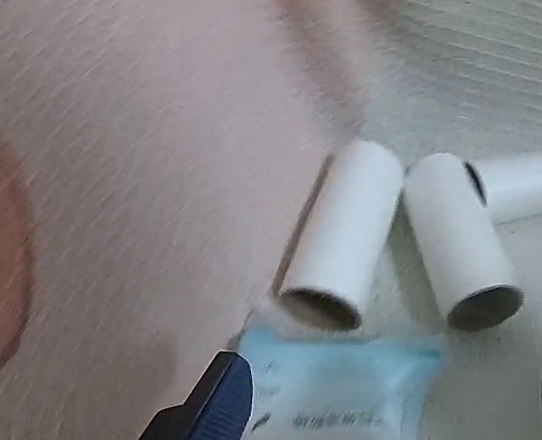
The depth of the point at 336,95 is 27.7 centimeters.
The camera depth at the point at 145,32 is 18.5 centimeters.
The estimated depth of the point at 346,251 from the camera is 24.9 centimeters.
The estimated depth of the point at 301,313 from the camera is 23.8 centimeters.
The camera is separated from the point at 516,107 by 28.0 centimeters.
The camera sees the point at 447,420 at a depth of 20.0 centimeters.
